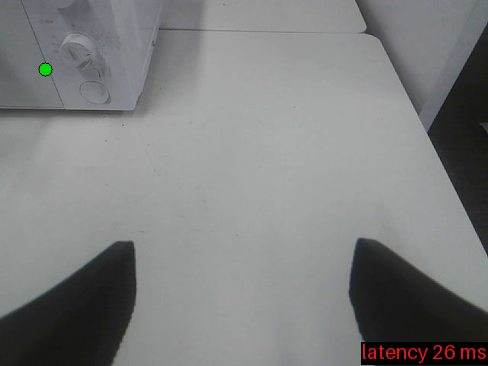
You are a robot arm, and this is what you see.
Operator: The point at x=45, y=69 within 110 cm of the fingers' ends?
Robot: yes
